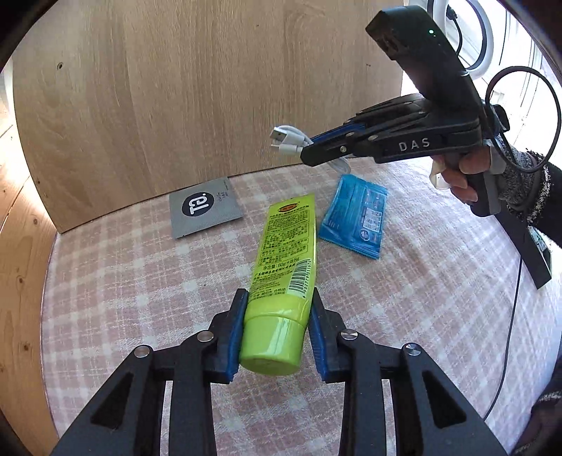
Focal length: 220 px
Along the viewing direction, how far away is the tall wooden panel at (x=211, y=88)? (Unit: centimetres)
18.9 centimetres.
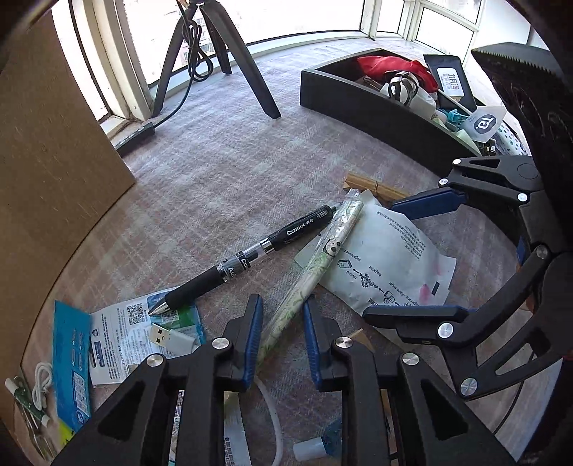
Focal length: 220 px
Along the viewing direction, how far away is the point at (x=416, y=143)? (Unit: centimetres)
16.8 centimetres.
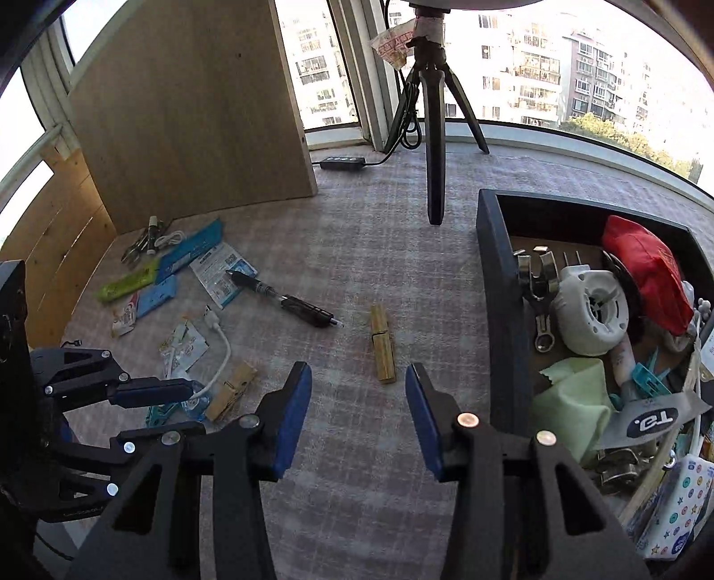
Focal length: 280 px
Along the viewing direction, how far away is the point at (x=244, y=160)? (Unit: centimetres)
30.6 centimetres.
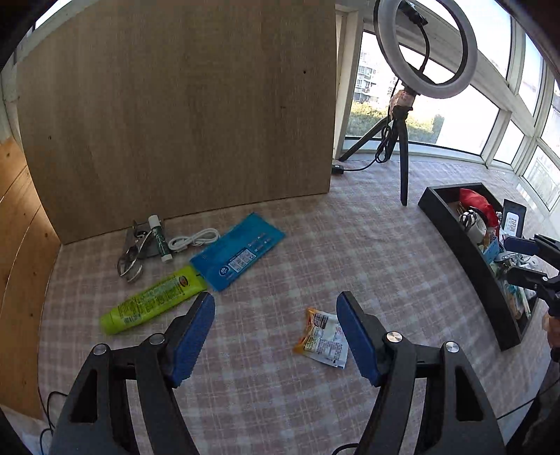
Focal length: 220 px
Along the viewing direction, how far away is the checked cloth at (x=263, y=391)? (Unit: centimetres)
17.6 centimetres.
